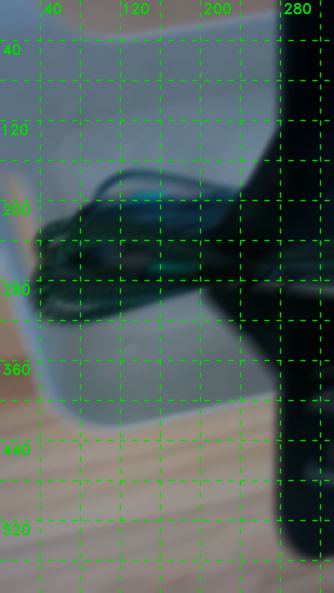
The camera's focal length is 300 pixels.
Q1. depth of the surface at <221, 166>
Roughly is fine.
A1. 16 centimeters.

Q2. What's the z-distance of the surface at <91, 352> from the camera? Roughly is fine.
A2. 15 centimeters.

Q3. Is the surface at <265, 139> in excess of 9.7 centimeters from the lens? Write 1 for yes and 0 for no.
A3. 1

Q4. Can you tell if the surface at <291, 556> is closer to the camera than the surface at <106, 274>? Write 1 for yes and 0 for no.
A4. 0

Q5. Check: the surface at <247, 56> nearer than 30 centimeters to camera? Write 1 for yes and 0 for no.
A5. 1

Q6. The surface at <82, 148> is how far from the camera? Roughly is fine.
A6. 15 centimeters.

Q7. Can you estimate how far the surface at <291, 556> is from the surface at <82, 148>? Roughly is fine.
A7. 32 centimeters.

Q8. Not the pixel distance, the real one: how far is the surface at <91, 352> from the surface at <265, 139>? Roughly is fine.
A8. 15 centimeters.

